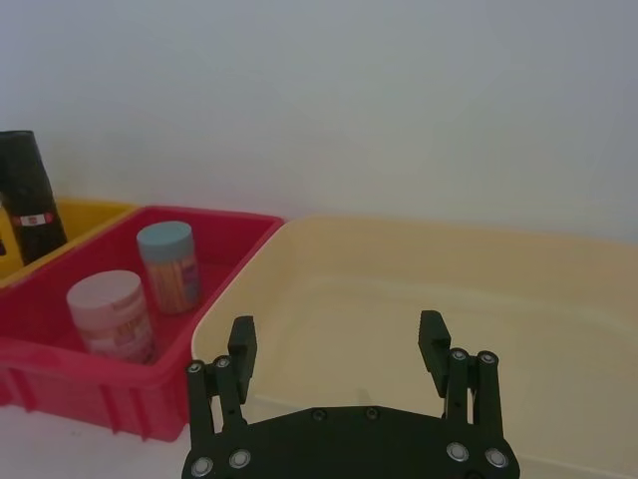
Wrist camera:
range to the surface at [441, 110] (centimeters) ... 34
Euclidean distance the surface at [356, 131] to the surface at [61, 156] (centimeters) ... 36
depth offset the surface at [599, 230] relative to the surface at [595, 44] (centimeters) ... 7
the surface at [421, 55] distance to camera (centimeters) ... 32
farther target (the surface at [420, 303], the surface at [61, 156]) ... surface at [61, 156]
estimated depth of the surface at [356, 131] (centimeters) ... 36
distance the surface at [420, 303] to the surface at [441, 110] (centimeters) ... 18
